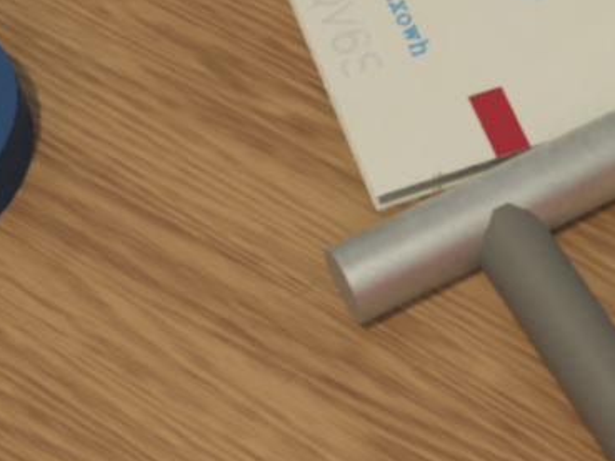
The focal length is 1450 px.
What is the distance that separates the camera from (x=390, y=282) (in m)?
0.455

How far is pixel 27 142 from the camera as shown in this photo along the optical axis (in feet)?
1.679

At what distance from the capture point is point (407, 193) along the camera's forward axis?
1.618ft

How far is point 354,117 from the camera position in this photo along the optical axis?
0.502 meters

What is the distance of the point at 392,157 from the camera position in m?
0.492
